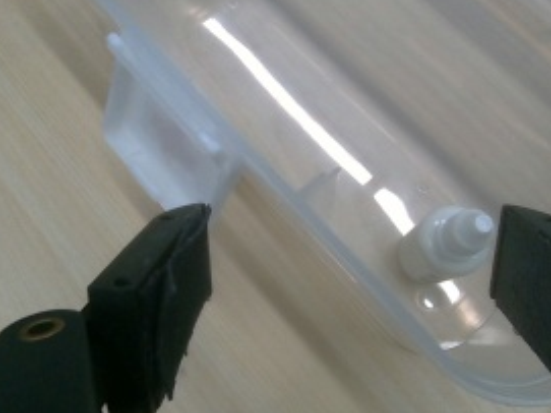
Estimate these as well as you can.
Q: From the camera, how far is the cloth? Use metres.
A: I can't see the cloth here.
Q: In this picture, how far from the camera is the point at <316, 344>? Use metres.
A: around 0.23 metres
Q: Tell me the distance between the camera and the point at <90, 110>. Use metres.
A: around 0.27 metres
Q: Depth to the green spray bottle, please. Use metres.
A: I don't see a green spray bottle.
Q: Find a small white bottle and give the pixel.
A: <444, 245>
